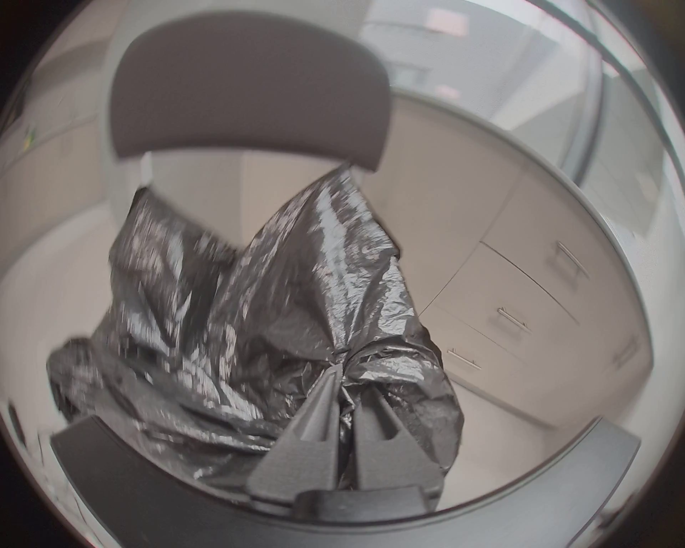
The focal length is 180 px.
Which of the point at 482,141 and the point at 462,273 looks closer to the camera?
the point at 482,141

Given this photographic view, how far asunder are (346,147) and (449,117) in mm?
262

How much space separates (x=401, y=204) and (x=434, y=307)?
0.309 meters

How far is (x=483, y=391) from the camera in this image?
561mm

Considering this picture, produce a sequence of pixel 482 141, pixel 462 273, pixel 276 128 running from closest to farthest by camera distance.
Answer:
pixel 276 128, pixel 482 141, pixel 462 273

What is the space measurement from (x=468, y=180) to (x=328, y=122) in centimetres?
31.5

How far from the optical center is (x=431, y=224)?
1.339 ft

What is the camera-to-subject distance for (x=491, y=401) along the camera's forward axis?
63.0 cm

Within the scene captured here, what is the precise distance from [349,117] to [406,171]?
22.4 centimetres

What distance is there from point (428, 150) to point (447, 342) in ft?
1.844

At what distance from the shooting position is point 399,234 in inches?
18.08

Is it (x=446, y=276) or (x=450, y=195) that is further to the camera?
(x=446, y=276)

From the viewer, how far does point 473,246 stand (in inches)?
15.00

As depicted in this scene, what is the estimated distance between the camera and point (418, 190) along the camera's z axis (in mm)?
385

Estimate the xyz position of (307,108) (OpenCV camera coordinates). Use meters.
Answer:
(-0.042, -0.201, 0.175)

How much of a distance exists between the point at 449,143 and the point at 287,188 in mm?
461

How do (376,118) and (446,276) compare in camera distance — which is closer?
(376,118)

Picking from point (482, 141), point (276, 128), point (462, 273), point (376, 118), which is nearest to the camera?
point (276, 128)

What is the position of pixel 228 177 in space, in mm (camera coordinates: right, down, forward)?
(-409, -352, 558)

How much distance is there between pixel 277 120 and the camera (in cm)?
17.1

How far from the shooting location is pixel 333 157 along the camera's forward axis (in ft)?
0.778

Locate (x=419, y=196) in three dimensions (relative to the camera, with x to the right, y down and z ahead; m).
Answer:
(0.180, -0.182, 0.392)

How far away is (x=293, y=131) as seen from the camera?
19.0cm
